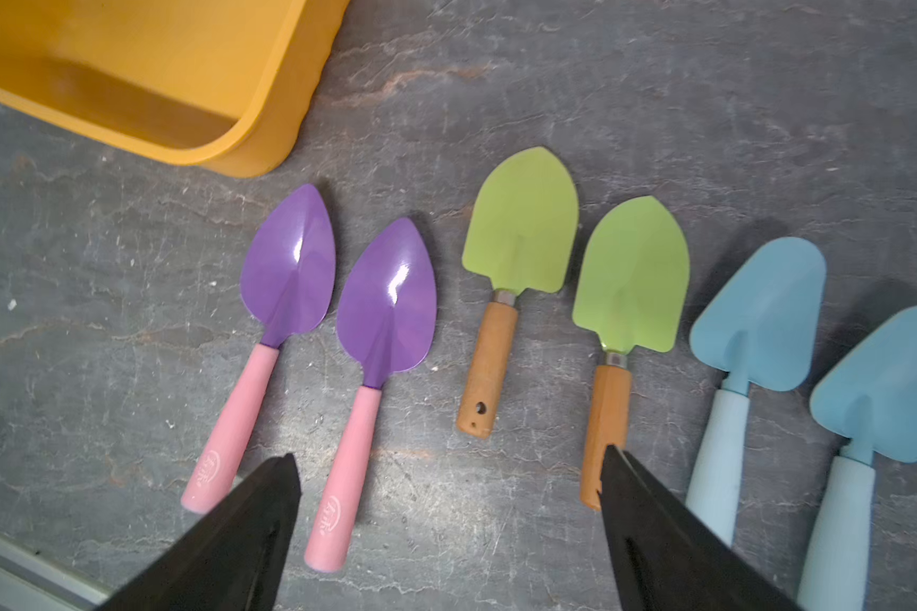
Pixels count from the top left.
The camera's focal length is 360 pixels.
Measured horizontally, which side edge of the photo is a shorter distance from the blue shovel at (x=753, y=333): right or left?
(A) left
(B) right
(B)
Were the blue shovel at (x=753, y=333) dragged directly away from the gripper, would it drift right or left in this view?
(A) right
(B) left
(A)
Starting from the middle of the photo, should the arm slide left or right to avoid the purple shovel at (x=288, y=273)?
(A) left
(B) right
(B)
